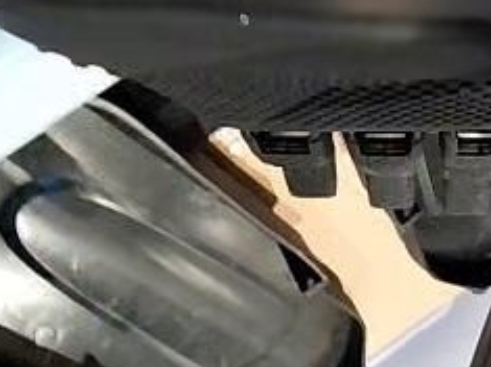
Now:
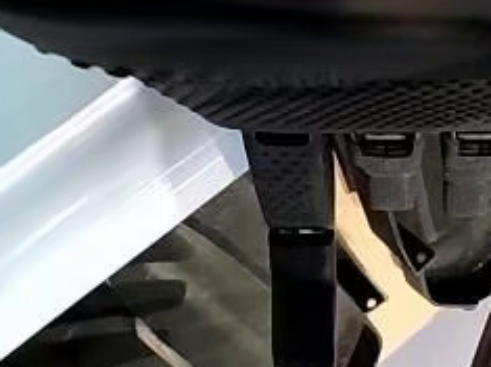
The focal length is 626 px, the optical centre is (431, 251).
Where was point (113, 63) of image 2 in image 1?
on the gripper
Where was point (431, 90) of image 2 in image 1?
on the gripper
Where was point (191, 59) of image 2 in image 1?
on the gripper
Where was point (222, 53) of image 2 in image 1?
on the gripper
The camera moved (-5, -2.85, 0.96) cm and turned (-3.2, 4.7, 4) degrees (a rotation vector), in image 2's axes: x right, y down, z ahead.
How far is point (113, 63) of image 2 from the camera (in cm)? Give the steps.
Match in image 1: it moves with the camera, so can't triangulate
Estimated depth ~ 6.6 cm
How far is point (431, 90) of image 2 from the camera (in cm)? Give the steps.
Match in image 1: it moves with the camera, so can't triangulate
Estimated depth ~ 8.3 cm
